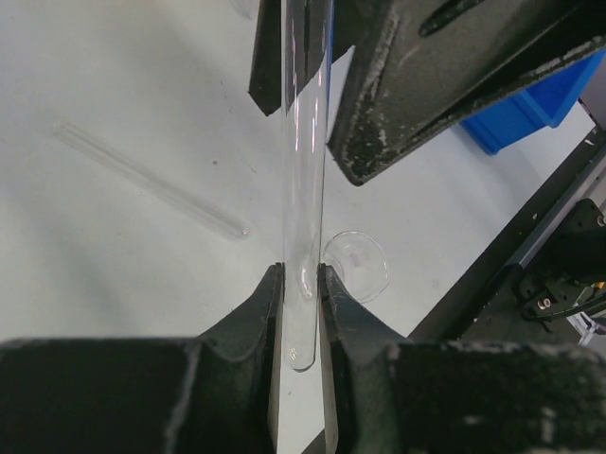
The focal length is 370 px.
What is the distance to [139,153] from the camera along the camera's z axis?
321mm

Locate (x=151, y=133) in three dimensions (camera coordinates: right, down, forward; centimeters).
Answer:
(-13.8, -8.6, 32.8)

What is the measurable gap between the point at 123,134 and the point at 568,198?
0.545 metres

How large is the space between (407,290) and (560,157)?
0.326 m

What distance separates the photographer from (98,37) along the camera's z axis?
0.333 metres

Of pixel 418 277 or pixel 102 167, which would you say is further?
pixel 418 277

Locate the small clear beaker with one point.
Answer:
[358, 265]

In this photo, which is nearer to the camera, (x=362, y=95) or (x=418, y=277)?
(x=362, y=95)

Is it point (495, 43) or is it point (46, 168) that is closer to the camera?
point (495, 43)

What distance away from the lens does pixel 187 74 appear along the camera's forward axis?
1.160 feet

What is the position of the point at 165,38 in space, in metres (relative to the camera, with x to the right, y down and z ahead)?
(-0.136, -0.185, 0.354)

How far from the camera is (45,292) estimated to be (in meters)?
0.274

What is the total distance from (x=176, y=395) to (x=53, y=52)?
0.386 metres

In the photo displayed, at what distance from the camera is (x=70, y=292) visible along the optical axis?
0.915ft

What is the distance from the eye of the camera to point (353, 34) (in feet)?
0.513

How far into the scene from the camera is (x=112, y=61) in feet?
1.089

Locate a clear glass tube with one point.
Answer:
(305, 189)

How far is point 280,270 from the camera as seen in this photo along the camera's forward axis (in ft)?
0.441

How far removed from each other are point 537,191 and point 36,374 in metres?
0.565
